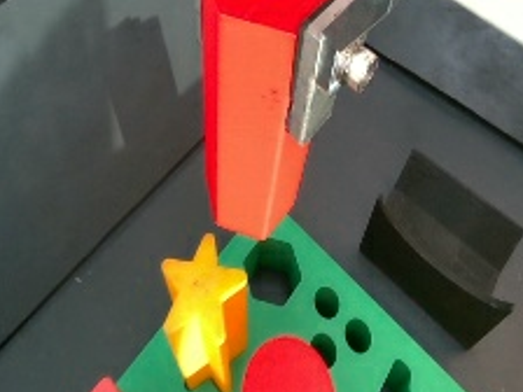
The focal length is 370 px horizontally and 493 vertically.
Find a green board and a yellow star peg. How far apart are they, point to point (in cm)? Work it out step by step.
Green board: pixel (377, 367), depth: about 29.2 cm
Yellow star peg: pixel (206, 327), depth: about 21.4 cm
Difference across the image: about 14.2 cm
Depth difference = 29.2 - 21.4 = 7.8 cm
Total distance = sqrt(difference across the image^2 + depth difference^2) = sqrt(14.2^2 + 7.8^2) = 16.2 cm
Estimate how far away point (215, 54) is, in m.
0.13
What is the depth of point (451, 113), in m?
0.49
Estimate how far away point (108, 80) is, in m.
0.41
